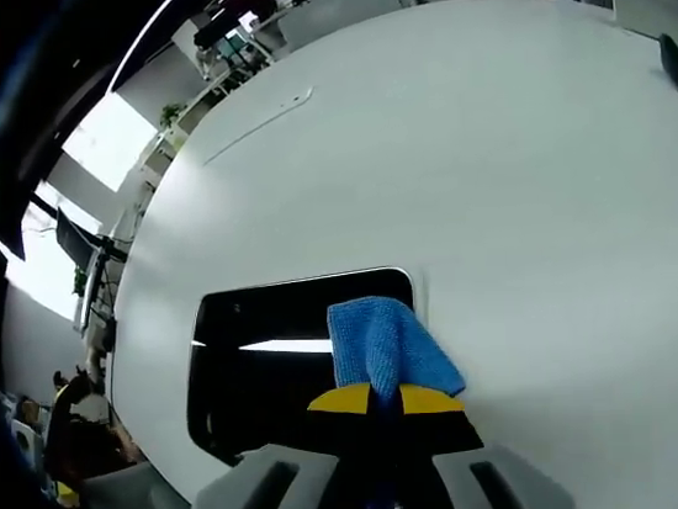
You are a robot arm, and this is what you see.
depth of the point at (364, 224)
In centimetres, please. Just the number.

18.2

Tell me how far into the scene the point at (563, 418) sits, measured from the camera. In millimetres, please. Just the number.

71

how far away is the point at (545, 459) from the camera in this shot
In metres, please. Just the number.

0.065

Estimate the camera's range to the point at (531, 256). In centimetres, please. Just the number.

11.5

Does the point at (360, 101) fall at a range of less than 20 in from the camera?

Yes.

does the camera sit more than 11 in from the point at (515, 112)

No.

